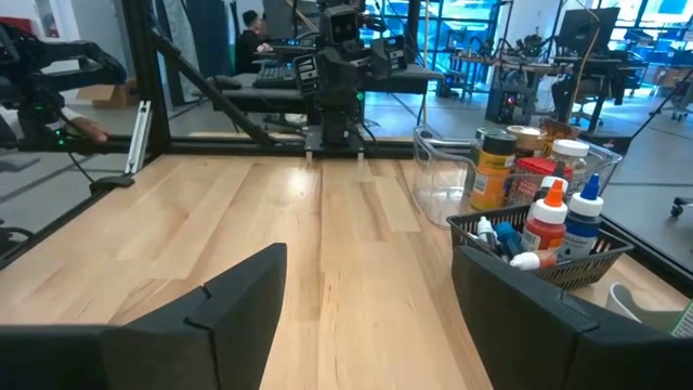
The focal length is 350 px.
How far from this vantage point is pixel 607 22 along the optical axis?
11.964 ft

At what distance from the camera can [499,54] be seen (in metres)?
4.80

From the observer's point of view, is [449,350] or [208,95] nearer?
[449,350]

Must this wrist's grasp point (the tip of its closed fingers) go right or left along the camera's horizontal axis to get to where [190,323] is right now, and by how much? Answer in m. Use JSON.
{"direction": "left", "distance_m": 0.037}

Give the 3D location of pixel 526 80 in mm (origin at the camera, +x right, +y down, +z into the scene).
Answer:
(2448, -1556, 4670)

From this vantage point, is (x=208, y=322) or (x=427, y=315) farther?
(x=427, y=315)

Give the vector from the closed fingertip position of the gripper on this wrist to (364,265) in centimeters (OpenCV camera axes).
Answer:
(1.2, 5.9, 28.8)

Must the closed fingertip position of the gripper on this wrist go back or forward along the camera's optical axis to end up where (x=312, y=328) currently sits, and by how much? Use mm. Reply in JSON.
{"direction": "forward", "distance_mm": 200}

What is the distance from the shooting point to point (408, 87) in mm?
1090

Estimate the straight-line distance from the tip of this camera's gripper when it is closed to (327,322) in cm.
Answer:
23.0

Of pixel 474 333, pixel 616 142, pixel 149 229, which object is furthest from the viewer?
pixel 616 142

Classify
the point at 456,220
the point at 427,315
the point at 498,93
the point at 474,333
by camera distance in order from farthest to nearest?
the point at 498,93
the point at 456,220
the point at 427,315
the point at 474,333

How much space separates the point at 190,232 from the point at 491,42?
17.440ft

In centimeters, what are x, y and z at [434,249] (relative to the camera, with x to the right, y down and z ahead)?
(11.2, 6.5, 43.4)

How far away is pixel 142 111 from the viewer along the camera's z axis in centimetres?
67.3

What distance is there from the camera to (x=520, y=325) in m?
0.07

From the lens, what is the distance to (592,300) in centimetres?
35.7

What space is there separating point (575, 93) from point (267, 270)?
4857mm

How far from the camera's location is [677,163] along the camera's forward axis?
11.603 feet

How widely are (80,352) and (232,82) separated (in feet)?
3.99

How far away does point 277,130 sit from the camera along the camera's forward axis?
884mm

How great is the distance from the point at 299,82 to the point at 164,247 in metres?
0.30

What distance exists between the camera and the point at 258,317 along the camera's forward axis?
81 millimetres

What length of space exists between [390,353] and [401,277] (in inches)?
4.10

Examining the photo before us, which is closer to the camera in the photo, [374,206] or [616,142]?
[374,206]

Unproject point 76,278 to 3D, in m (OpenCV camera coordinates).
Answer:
(-0.274, 0.084, 0.357)
